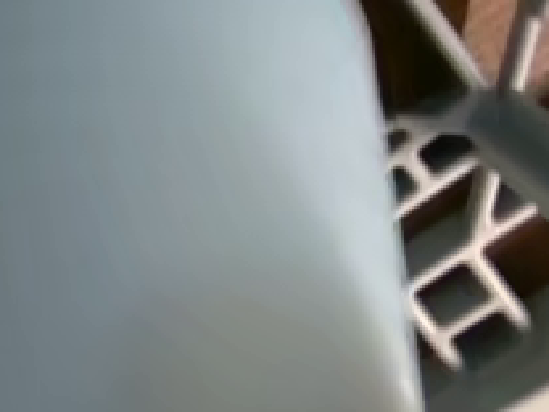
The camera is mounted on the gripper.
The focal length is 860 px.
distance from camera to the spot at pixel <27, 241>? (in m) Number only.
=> 0.071
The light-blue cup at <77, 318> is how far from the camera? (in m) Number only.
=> 0.069
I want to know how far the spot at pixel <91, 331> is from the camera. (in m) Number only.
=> 0.069
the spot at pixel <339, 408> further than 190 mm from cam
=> no
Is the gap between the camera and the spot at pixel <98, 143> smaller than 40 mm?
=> no
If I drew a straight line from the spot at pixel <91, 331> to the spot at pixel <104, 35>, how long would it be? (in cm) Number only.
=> 3.0
